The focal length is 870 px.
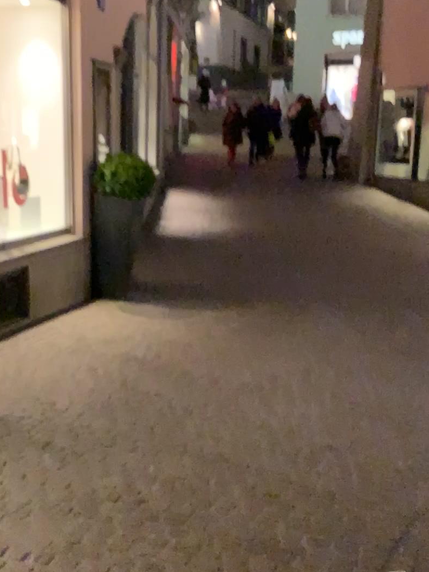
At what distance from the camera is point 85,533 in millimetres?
3245

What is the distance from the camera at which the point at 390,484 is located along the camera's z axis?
4.26 m

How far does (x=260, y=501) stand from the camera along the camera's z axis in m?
3.82

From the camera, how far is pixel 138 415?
4840mm

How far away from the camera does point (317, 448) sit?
4.70 meters
